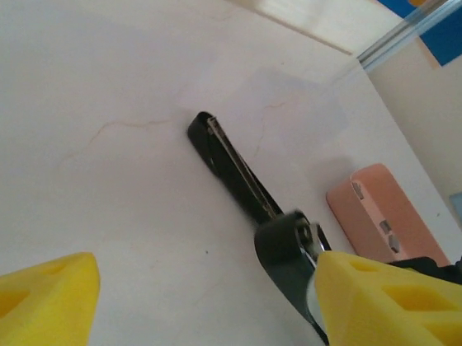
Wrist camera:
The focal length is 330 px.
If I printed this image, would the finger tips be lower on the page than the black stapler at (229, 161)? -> yes
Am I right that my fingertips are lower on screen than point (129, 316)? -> no
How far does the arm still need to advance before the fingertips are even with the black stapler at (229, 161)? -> ~21.5 centimeters
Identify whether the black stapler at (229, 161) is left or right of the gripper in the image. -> right
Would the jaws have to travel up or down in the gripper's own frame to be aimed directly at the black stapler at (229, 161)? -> down
